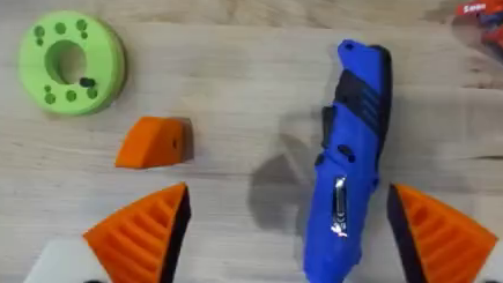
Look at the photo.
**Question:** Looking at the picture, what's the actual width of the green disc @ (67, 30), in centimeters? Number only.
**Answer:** 9.0

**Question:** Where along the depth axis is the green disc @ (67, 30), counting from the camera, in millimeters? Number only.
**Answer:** 359

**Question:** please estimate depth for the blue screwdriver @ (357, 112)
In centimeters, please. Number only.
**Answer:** 33.5

